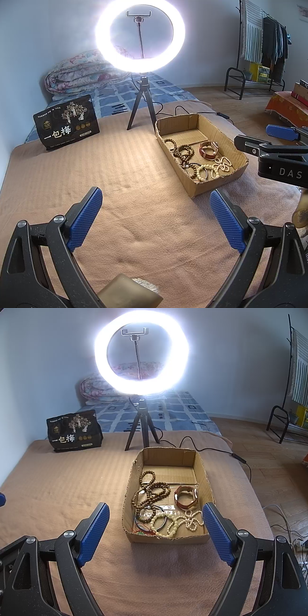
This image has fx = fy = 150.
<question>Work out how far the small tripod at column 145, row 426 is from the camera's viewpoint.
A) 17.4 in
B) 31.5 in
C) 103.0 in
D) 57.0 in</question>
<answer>A) 17.4 in</answer>
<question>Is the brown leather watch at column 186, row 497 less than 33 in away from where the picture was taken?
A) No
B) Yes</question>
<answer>B) Yes</answer>
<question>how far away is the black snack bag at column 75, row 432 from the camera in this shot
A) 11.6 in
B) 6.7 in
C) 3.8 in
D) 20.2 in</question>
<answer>D) 20.2 in</answer>
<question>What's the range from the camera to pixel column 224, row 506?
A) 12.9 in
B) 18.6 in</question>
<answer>A) 12.9 in</answer>
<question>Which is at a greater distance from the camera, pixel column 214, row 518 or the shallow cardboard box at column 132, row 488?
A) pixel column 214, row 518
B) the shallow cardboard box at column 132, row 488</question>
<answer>B) the shallow cardboard box at column 132, row 488</answer>
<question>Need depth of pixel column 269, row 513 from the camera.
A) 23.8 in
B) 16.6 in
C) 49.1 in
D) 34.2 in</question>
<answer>A) 23.8 in</answer>
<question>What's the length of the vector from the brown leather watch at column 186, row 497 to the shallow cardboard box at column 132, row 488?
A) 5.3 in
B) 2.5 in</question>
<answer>A) 5.3 in</answer>
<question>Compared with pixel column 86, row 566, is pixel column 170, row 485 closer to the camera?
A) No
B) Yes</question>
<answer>A) No</answer>
